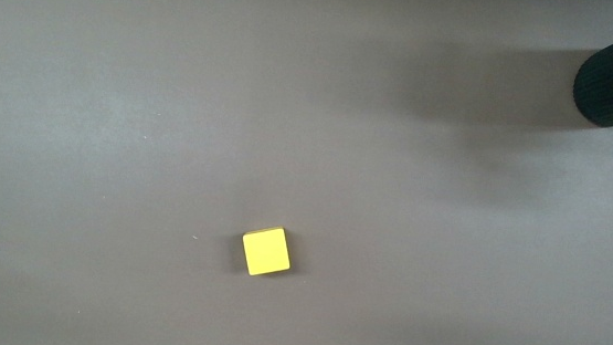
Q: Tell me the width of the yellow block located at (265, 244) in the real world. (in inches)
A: roughly 2.0 in
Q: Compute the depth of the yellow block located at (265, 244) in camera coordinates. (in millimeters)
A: It's roughly 511 mm from the lens.
